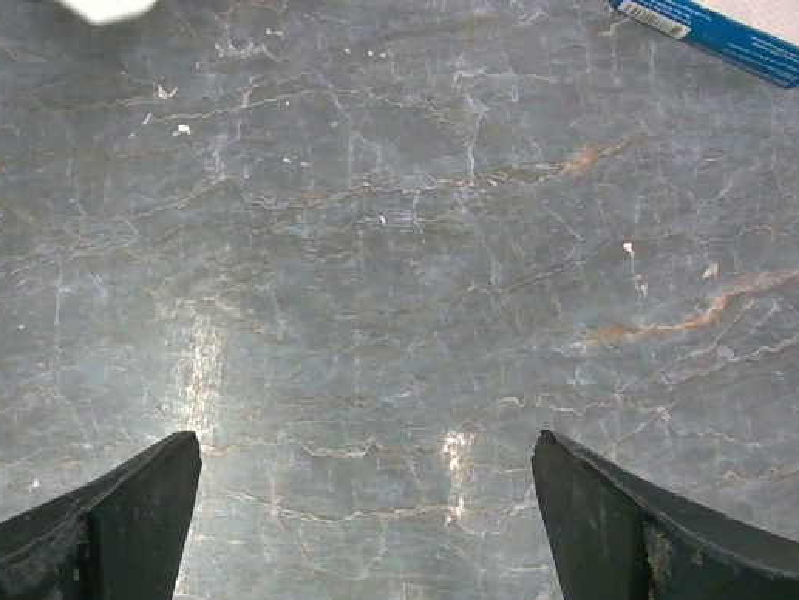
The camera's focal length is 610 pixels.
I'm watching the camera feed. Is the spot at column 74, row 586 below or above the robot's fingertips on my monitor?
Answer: below
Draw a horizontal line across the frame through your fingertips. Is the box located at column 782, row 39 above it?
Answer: yes
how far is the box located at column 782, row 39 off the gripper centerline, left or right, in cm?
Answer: right: 21.0
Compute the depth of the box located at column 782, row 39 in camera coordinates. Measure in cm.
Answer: 29.9
